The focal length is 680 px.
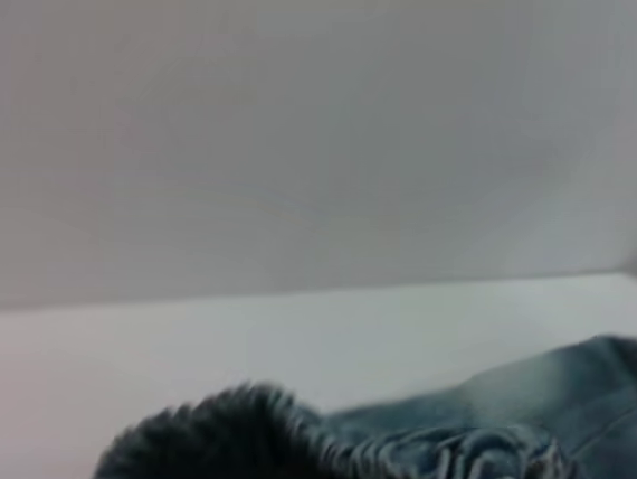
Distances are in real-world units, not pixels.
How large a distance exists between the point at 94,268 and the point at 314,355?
13.7cm

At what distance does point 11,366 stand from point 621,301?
600 mm

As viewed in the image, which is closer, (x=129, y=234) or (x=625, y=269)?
(x=129, y=234)

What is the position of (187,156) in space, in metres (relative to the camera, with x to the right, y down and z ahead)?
(-0.067, -0.043, 0.349)

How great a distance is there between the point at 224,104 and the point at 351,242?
160mm

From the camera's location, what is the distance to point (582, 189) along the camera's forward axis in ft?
2.117

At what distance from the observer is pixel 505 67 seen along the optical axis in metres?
0.461

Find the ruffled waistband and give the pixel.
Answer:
(306, 454)

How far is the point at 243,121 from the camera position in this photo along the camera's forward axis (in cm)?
35.6

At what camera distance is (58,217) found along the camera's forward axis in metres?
0.330

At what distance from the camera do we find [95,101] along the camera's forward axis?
30.6 centimetres

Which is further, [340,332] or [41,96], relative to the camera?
[340,332]

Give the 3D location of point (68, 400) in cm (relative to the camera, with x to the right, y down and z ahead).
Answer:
(-11.2, 7.2, 31.0)

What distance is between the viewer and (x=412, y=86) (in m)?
0.416

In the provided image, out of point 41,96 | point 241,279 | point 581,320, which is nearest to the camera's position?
point 41,96

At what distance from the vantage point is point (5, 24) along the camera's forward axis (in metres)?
0.267

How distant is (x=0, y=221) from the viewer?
1.038ft

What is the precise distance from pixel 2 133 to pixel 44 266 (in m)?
0.077
